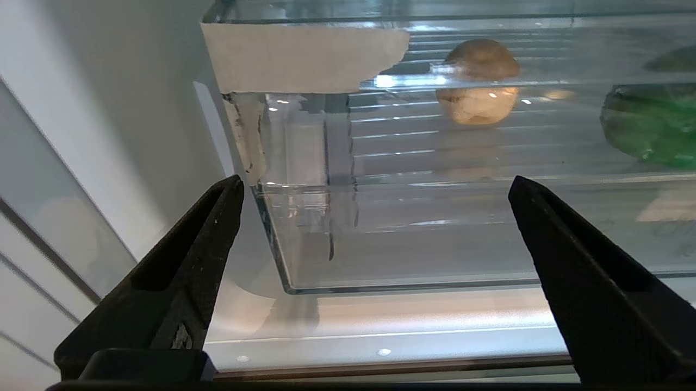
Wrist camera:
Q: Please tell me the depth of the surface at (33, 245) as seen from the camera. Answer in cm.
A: approximately 15.9 centimeters
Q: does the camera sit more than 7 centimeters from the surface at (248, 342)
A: yes
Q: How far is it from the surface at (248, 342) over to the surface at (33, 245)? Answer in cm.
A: approximately 10.8 centimeters
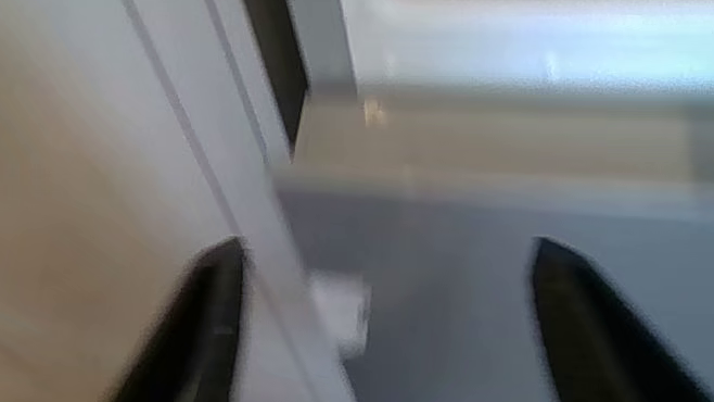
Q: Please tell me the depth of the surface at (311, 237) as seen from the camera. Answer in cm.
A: approximately 38.5 centimeters
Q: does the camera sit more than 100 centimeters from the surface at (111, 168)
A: no
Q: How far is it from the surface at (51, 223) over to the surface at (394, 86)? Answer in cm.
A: approximately 37.2 centimeters
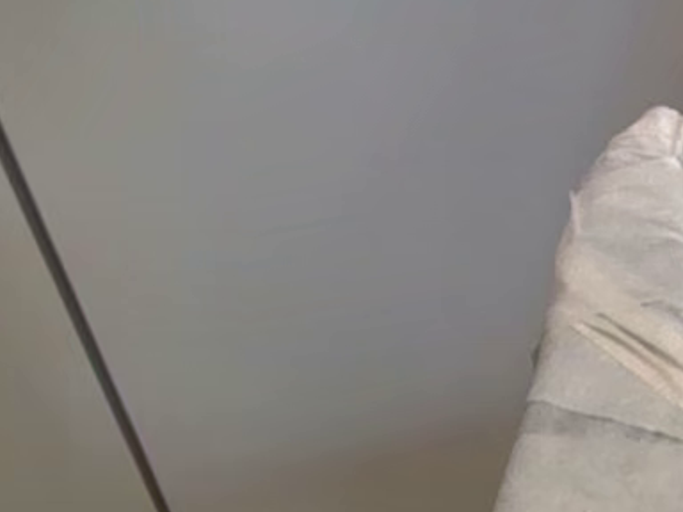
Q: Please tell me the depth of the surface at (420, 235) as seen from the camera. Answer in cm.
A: approximately 40.7 centimeters
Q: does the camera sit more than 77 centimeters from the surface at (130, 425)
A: no
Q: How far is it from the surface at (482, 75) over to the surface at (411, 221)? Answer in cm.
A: approximately 6.0 centimeters
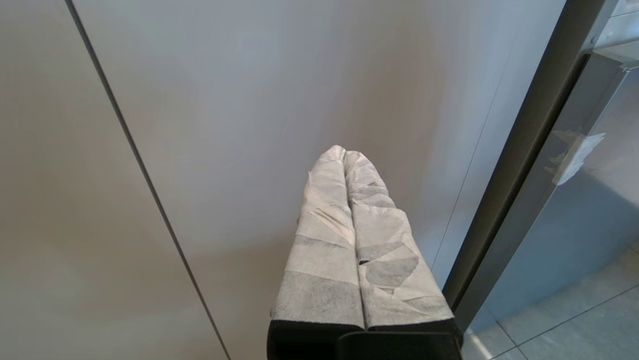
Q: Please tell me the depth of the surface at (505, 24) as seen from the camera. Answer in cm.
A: approximately 41.4 centimeters
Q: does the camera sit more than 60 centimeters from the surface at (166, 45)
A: no
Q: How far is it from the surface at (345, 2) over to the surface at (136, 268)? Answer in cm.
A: approximately 35.9 centimeters
